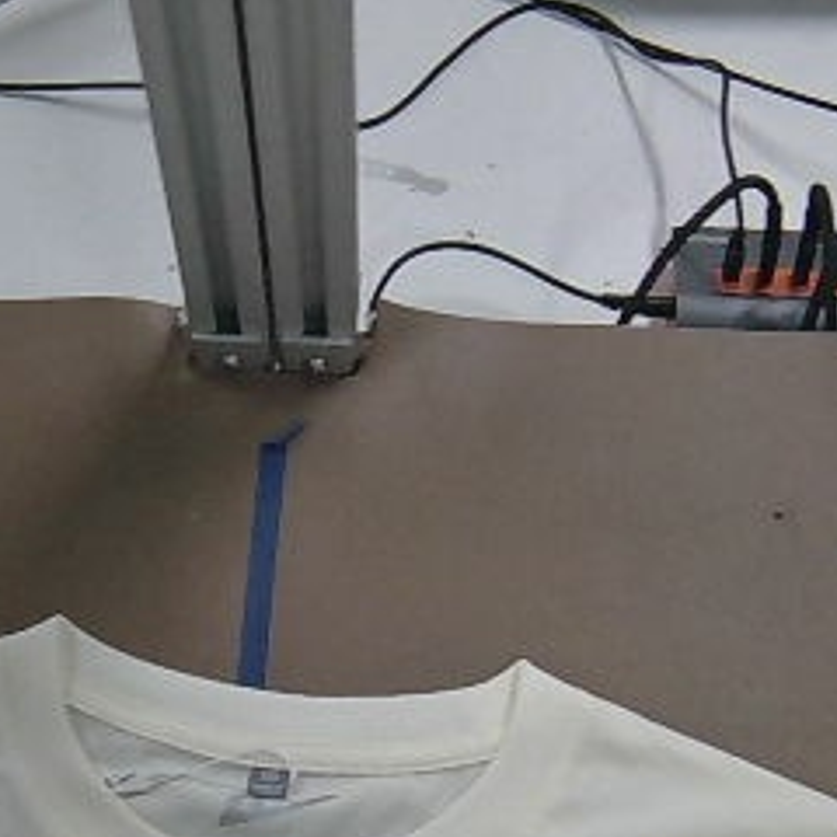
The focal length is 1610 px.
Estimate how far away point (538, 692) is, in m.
0.521
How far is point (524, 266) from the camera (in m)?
0.719
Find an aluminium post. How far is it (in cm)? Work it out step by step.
Pixel: (249, 78)
Edges: (148, 104), (354, 100)
Size in the image = √((354 − 148)² + (104 − 100)²) = 206 px
Physical size ≈ 6.1 cm
Distance from the camera = focal length × physical size ÷ size in the image = 1610 × 6.1 ÷ 206 = 47.7 cm
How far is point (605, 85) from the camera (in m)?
0.764
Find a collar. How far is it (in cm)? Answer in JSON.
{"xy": [284, 807], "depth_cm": 50.6}
